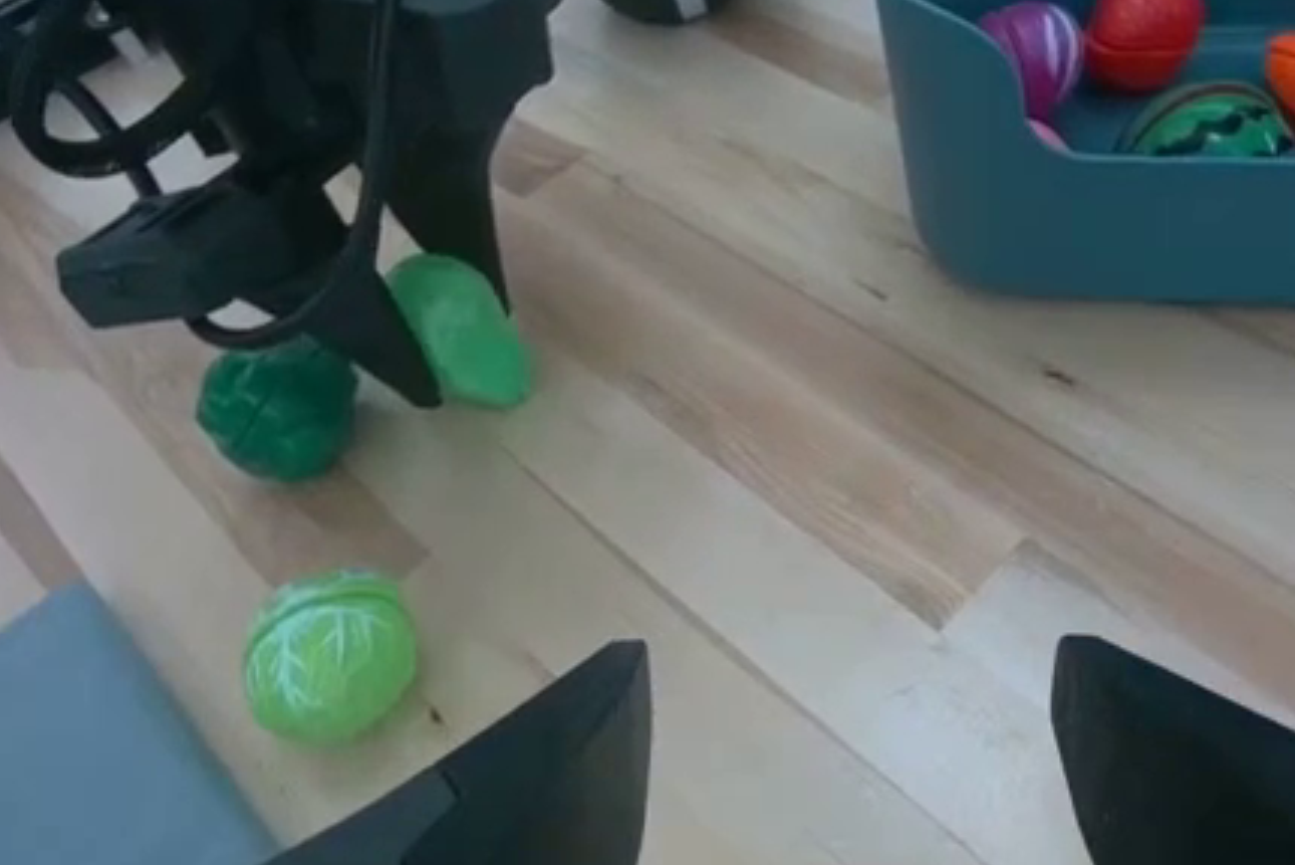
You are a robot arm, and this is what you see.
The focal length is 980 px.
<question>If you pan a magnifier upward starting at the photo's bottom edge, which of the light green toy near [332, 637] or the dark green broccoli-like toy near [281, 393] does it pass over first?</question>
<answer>the light green toy</answer>
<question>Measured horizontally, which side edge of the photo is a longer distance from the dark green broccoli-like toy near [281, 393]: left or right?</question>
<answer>right</answer>
